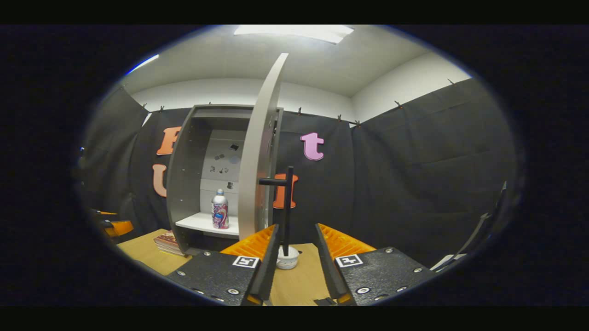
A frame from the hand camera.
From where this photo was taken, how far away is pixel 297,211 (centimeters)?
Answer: 98.9 centimeters
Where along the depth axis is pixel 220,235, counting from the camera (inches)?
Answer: 28.6 inches
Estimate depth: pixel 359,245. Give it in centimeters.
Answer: 8.5 centimeters
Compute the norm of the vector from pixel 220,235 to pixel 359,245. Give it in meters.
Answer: 0.910 meters
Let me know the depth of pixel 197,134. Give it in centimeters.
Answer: 59.6 centimeters
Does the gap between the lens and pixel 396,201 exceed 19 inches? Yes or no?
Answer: yes
